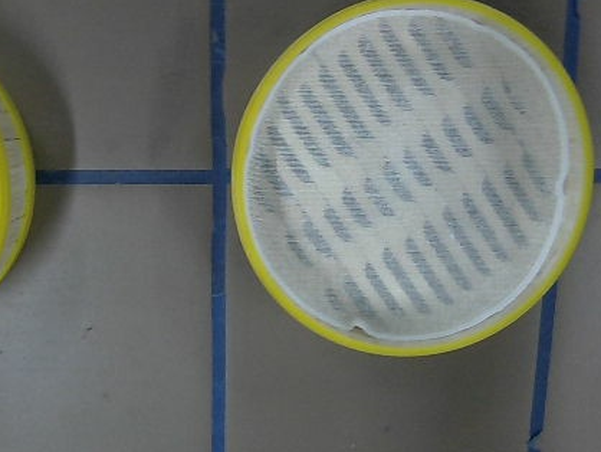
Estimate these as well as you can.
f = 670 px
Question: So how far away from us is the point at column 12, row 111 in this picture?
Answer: approximately 43.1 centimetres

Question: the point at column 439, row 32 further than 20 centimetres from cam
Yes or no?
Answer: yes

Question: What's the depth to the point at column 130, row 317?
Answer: approximately 47.1 centimetres

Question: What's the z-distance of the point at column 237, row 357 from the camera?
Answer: approximately 48.4 centimetres

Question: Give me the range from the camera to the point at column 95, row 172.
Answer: approximately 45.3 centimetres

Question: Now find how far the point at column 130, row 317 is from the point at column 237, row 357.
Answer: approximately 8.3 centimetres

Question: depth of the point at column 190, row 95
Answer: approximately 45.4 centimetres

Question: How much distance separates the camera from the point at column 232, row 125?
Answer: approximately 46.2 centimetres

